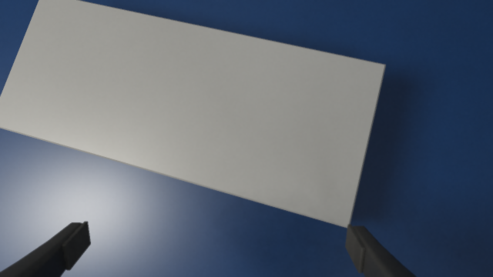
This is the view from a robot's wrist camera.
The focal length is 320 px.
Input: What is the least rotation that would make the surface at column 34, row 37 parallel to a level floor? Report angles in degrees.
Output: ~0 deg
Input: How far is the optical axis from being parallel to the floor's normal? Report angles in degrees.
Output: ~11 deg
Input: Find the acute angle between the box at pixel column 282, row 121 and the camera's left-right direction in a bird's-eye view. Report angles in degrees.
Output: ~16 deg
